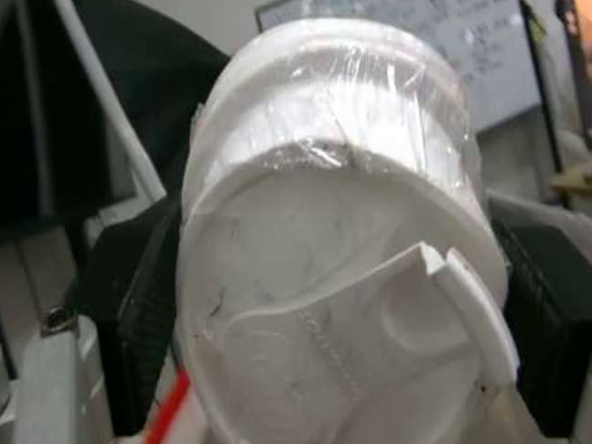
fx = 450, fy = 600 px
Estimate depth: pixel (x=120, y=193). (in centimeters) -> 121.9 centimeters from the camera.
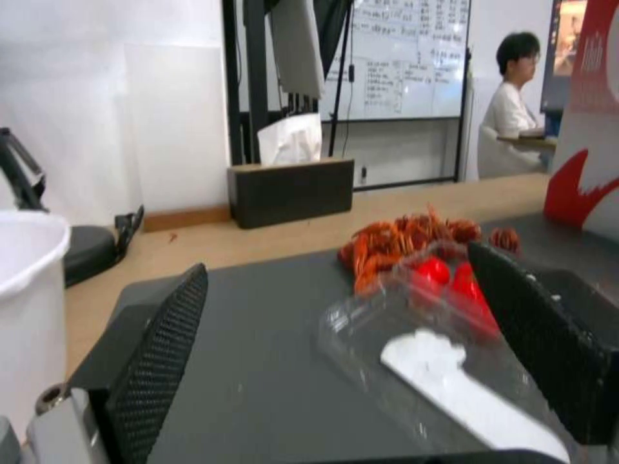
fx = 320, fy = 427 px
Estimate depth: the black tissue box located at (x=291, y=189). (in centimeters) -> 55.3 centimeters from the camera.
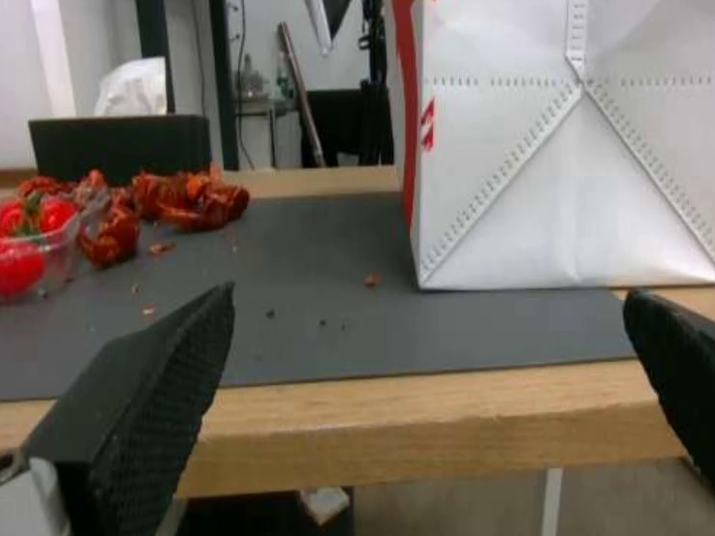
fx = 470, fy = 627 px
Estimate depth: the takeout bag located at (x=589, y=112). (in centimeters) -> 26.9 centimeters from the camera.
